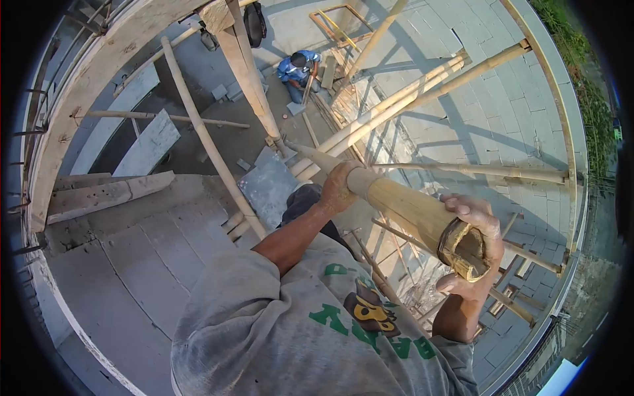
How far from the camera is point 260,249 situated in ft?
1.126

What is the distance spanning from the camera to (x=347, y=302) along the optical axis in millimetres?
278

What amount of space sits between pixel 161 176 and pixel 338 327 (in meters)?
0.790

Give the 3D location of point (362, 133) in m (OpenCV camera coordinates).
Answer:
(0.281, -0.415, 1.260)

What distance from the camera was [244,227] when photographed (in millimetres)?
1168

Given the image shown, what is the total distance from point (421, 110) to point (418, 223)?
2.550 metres

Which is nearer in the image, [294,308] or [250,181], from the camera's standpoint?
[294,308]

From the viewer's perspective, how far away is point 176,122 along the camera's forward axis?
2256 millimetres

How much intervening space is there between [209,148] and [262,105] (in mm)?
665

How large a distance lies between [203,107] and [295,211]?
8.320 ft

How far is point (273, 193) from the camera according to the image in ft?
3.782

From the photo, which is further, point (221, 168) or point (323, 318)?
point (221, 168)

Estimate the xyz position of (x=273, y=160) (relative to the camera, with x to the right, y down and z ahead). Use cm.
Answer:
(-26.9, -21.5, 114.6)

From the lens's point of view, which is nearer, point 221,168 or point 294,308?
point 294,308

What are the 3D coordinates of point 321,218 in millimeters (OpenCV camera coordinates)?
(4, 44, 421)

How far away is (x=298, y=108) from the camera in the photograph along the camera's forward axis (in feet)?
8.106

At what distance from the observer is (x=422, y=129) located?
2.374 m

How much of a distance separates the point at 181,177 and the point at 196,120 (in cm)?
39.6

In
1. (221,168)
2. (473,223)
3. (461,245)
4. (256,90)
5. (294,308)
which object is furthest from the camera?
(221,168)

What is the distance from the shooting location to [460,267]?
0.144m

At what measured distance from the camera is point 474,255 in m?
0.168

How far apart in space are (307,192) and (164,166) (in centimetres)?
246.7

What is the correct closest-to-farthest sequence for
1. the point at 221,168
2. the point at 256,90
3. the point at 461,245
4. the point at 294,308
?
the point at 461,245 < the point at 294,308 < the point at 256,90 < the point at 221,168
